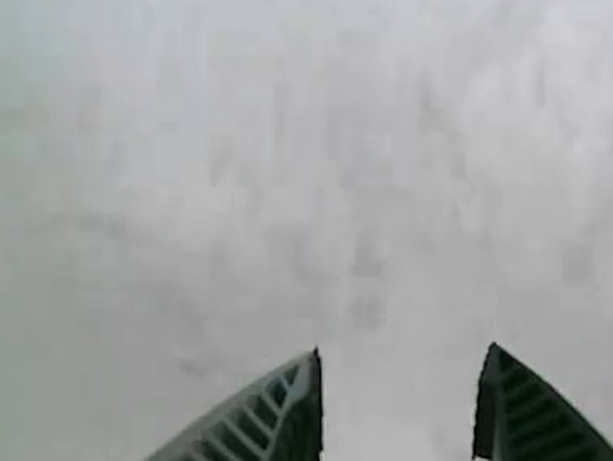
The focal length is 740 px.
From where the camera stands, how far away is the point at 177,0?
189 mm

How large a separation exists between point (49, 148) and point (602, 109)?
13.5cm

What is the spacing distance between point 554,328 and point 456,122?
0.174 ft

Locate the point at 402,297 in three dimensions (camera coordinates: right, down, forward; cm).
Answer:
(2.3, 1.6, 17.4)

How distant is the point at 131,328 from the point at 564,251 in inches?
4.13

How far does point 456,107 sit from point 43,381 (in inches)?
4.76

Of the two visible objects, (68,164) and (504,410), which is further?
(68,164)

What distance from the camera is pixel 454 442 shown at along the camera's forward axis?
0.169 metres

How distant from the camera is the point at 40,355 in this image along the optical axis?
0.621 ft

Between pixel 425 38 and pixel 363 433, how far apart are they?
94 mm

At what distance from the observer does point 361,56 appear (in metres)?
0.179

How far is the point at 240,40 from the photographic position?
0.185 meters

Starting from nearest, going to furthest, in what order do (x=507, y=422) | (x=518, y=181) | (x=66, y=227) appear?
1. (x=507, y=422)
2. (x=518, y=181)
3. (x=66, y=227)

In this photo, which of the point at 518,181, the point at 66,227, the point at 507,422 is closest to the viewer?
the point at 507,422

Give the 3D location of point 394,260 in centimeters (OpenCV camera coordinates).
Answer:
(2.1, 0.7, 17.5)

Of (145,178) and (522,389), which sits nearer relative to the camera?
(522,389)

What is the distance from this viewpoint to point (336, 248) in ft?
0.582

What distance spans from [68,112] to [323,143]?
0.217ft

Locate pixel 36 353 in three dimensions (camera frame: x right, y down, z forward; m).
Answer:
(-0.067, 0.030, 0.189)

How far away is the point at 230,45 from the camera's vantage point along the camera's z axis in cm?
18.6

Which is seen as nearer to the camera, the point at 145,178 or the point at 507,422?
the point at 507,422

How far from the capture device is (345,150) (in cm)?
17.9

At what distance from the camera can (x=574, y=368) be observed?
0.166m
